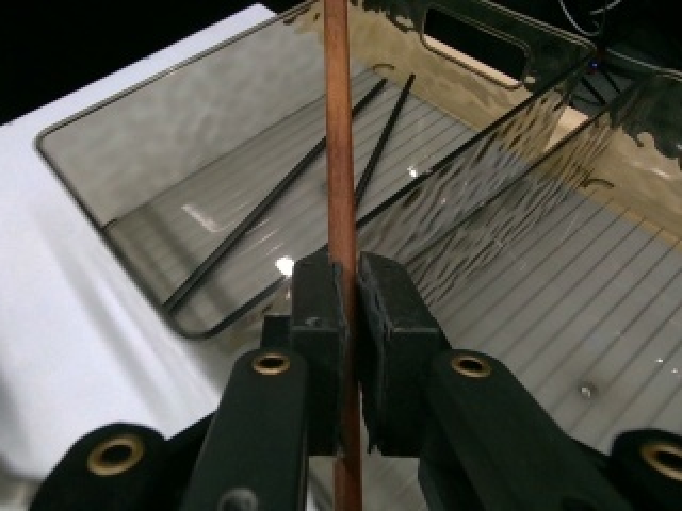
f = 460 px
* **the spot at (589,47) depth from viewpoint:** 25.9 cm.
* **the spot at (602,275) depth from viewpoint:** 26.2 cm.
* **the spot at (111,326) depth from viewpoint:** 24.4 cm.
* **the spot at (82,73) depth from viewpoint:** 42.3 cm.
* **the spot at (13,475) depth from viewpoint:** 19.8 cm.
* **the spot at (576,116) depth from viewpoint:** 31.4 cm.
